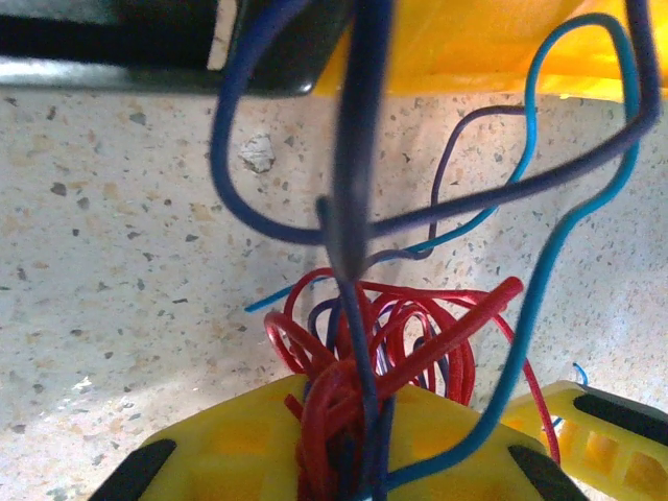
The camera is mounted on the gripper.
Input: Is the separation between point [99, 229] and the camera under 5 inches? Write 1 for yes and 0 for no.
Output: 1
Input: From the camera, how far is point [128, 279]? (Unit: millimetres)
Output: 87 millimetres
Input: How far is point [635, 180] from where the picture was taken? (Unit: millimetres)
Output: 182 millimetres
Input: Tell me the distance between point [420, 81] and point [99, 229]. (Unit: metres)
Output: 0.067 metres
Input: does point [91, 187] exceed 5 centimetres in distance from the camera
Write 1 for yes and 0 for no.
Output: 1
